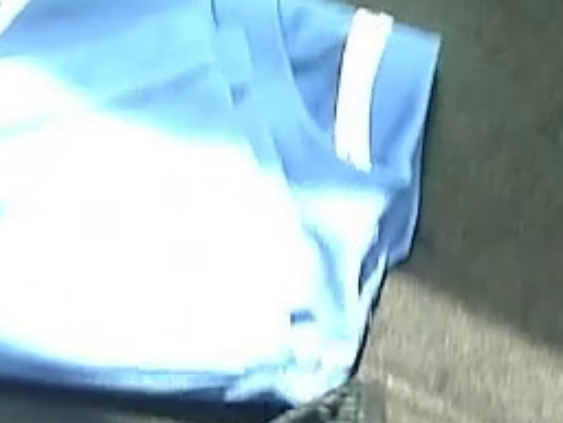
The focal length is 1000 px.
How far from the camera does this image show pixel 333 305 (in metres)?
0.31

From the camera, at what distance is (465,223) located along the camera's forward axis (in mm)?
309

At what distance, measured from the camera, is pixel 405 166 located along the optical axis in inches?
12.30

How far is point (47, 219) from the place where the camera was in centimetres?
32.0

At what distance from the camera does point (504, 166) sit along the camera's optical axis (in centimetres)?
31.0

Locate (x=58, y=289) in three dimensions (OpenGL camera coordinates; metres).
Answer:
(-0.067, -0.024, -0.317)

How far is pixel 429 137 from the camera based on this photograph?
0.31 m

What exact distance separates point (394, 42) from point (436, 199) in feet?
0.17

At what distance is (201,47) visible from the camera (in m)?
0.32

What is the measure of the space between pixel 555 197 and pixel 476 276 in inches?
1.40

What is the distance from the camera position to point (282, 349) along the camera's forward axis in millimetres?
308

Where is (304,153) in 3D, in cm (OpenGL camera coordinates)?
(0.7, 1.8, -31.6)

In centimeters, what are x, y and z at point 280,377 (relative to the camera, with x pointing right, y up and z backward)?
(0.0, -5.1, -30.7)

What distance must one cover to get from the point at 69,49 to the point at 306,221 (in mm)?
92

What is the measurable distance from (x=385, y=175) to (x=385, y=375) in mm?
63

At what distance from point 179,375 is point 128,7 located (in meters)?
0.12

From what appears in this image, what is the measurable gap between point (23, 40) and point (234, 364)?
4.75 inches

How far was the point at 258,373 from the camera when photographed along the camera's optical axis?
1.010 feet
